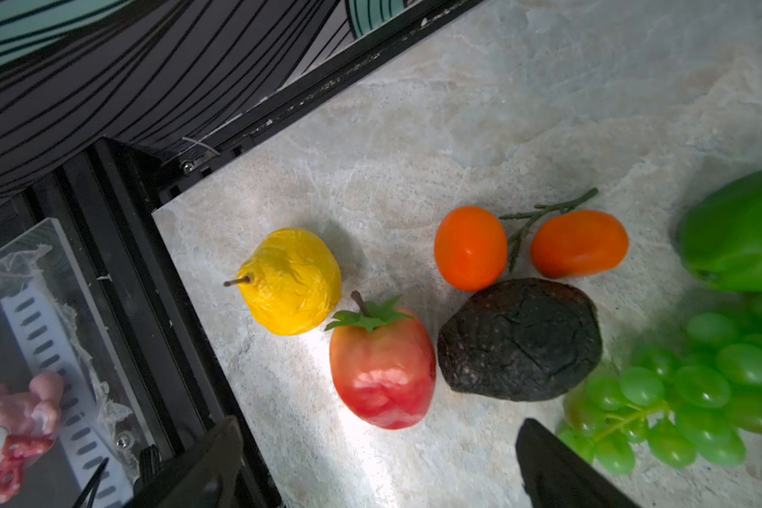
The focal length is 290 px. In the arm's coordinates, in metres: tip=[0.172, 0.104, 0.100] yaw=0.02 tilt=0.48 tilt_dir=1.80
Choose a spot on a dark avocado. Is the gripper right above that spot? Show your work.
Dark avocado: at (519, 343)
Going straight down, the gripper lands at: (385, 376)
Offset right in the image: about 0.061 m
Offset up in the image: about 0.018 m
Image right, in the arm's axes = (cos(yaw), sin(yaw)) = (cos(0.02), sin(0.02)) = (1.000, 0.020)
Image up, in the arm's axes = (-sin(yaw), cos(yaw)) = (-0.020, 1.000)
Move = offset right * image right + offset up * image up = 0.061 * (1.000, 0.020) + 0.018 * (-0.020, 1.000) = (0.061, 0.019) m
New position = tip + move = (0.172, 0.104) + (0.061, 0.019) = (0.233, 0.123) m
Distance to move = sqrt(0.061^2 + 0.019^2) = 0.064 m
Lined up (within 0.02 m)? 0.064 >= 0.02, so no
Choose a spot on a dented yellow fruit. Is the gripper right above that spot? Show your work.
Dented yellow fruit: at (290, 291)
Going straight down, the gripper lands at: (385, 376)
Offset right in the image: about -0.047 m
Offset up in the image: about 0.040 m
Image right, in the arm's axes = (cos(yaw), sin(yaw)) = (cos(0.02), sin(0.02)) = (1.000, 0.020)
Image up, in the arm's axes = (-sin(yaw), cos(yaw)) = (-0.020, 1.000)
Move = offset right * image right + offset up * image up = -0.047 * (1.000, 0.020) + 0.040 * (-0.020, 1.000) = (-0.048, 0.039) m
New position = tip + move = (0.172, 0.104) + (-0.048, 0.039) = (0.124, 0.143) m
Distance to move = sqrt((-0.048)^2 + 0.039^2) = 0.062 m
Lined up (within 0.02 m)? 0.062 >= 0.02, so no
